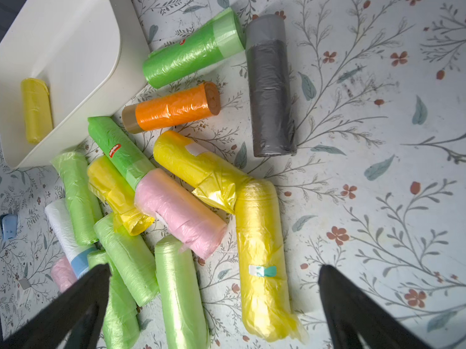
> Which way, and how far, should the hand shift sideways to be centered on the flowery table cloth at (402, 189)?
A. 18.3 centimeters to the right B. 18.3 centimeters to the left
A
> Which way, and how far, should the hand shift sideways to be centered on the dark grey roll at (272, 121)?
A. 5.9 centimeters to the left B. 5.9 centimeters to the right
B
> Which way, and how far, should the hand shift sideways to be centered on the yellow roll at (109, 185)?
A. 16.7 centimeters to the right B. 16.7 centimeters to the left
B
